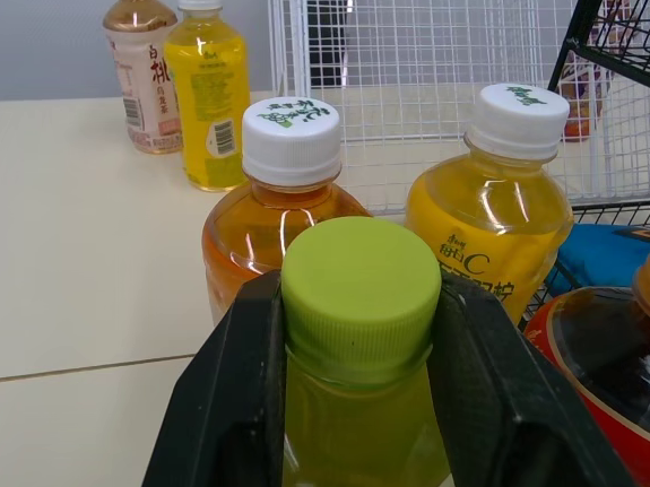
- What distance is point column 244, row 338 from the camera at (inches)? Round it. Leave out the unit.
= 3
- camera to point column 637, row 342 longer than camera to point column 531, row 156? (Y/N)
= N
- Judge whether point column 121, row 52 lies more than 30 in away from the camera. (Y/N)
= N
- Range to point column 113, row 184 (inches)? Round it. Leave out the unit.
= 15
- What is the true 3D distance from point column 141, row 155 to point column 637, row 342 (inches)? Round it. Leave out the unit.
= 16
